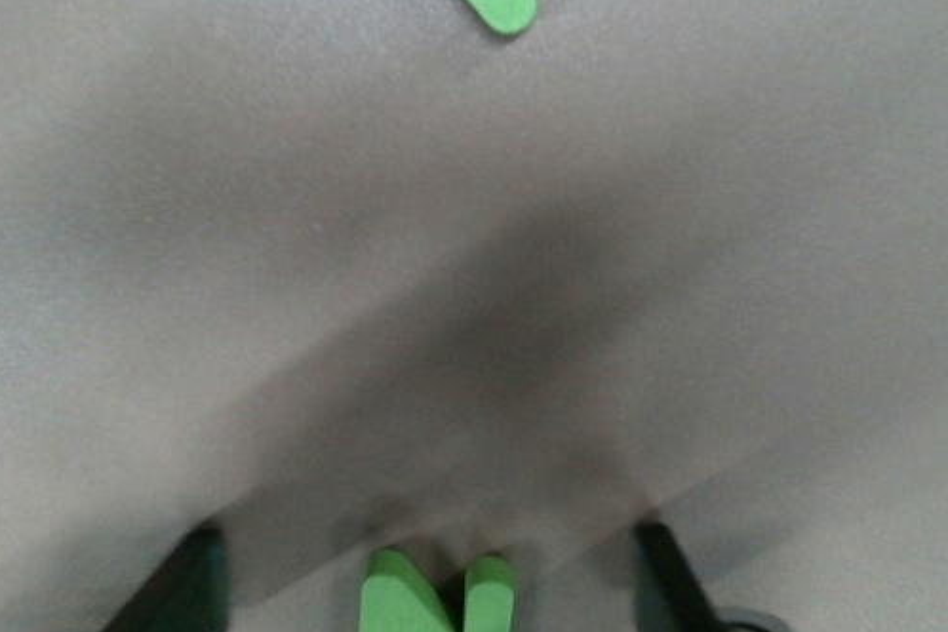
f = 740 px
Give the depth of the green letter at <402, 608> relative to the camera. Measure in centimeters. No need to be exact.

About 14 centimeters.

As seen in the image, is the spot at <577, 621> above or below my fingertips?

Below.

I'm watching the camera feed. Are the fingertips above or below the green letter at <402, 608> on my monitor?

Above.

